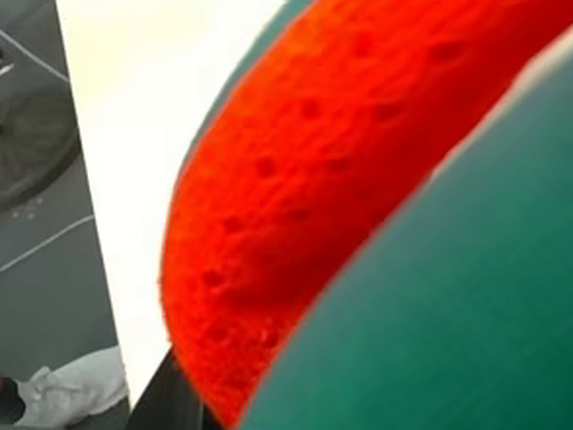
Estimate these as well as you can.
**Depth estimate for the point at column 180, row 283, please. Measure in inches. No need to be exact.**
roughly 3 in

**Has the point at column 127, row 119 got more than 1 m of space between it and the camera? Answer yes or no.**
no

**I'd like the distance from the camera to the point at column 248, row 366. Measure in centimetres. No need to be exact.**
roughly 7 cm

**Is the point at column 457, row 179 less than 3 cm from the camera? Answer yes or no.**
no

